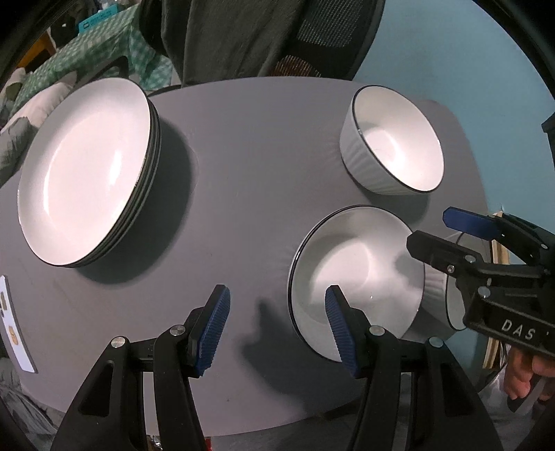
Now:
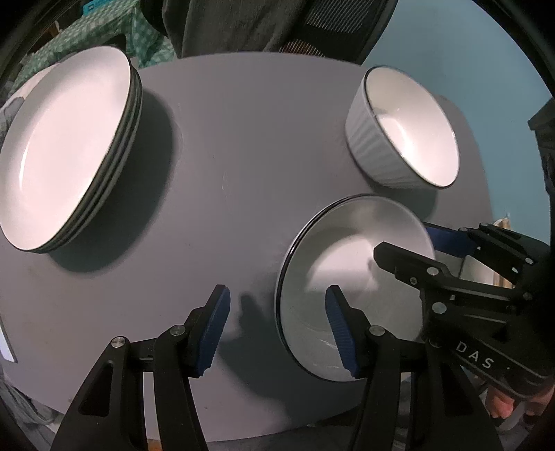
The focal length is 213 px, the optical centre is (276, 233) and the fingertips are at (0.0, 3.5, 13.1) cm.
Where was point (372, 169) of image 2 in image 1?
[364, 180]
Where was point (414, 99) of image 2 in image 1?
[403, 112]
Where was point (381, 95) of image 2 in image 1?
[371, 112]
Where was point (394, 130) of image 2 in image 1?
[385, 142]
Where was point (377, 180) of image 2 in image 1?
[370, 189]
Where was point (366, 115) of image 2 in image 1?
[354, 138]
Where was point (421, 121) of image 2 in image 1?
[410, 132]
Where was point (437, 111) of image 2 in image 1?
[425, 122]
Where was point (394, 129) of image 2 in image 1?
[385, 142]
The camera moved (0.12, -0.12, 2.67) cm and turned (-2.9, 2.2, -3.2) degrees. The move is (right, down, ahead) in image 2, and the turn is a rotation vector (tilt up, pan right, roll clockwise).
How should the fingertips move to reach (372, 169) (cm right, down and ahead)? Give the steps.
In image 1: (364, 180)
Lens distortion: too large to triangulate
Estimated depth ≈ 15.6 cm
Right of the camera ≈ 7.8 cm
Down from the camera ≈ -5.3 cm
From the fingertips = (right, down, depth) − fingertips = (7.8, -5.3, 15.6) − (0.0, 3.5, 13.1) = (7.8, -8.8, 2.5) cm
If I closed now, would that point be between the fingertips? no
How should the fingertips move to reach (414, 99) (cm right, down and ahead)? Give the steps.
In image 1: (403, 112)
Lens distortion: too large to triangulate
Estimated depth ≈ 13.9 cm
Right of the camera ≈ 13.0 cm
Down from the camera ≈ -12.7 cm
From the fingertips = (right, down, depth) − fingertips = (13.0, -12.7, 13.9) − (0.0, 3.5, 13.1) = (13.0, -16.2, 0.8) cm
If I closed now, would that point be between the fingertips? no
